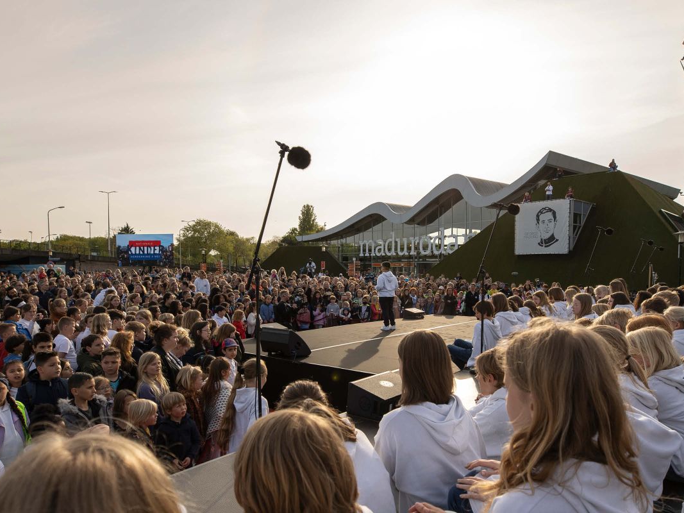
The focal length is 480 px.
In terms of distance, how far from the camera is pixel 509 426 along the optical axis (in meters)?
2.91

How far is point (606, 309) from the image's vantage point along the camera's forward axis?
6.64 meters

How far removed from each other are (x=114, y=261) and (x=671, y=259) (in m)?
51.9

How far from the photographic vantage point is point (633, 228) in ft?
72.5

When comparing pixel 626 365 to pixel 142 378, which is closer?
pixel 626 365

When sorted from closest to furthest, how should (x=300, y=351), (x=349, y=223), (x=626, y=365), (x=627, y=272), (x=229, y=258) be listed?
(x=626, y=365) → (x=300, y=351) → (x=627, y=272) → (x=349, y=223) → (x=229, y=258)

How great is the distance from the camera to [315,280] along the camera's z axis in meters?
17.2

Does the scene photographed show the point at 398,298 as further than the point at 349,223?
No

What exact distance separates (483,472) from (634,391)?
114cm

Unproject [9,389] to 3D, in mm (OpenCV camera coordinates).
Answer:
(-2726, 1100, 4256)

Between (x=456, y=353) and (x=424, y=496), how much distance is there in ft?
16.0

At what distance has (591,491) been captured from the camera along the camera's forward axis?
124 centimetres

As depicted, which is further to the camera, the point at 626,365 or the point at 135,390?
the point at 135,390

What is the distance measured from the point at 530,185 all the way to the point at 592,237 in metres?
10.0

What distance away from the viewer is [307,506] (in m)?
1.27

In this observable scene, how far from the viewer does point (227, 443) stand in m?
4.33

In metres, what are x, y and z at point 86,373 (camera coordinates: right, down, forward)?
(-2.20, 1.02, 4.42)

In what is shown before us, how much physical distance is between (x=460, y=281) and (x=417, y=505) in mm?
17920

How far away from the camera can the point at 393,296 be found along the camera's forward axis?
33.3 feet

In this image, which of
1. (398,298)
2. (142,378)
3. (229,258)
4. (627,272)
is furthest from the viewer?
(229,258)

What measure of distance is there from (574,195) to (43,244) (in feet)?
187

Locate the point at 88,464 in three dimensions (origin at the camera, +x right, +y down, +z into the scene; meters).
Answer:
(-0.43, 0.35, 0.86)

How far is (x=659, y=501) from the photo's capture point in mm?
2680
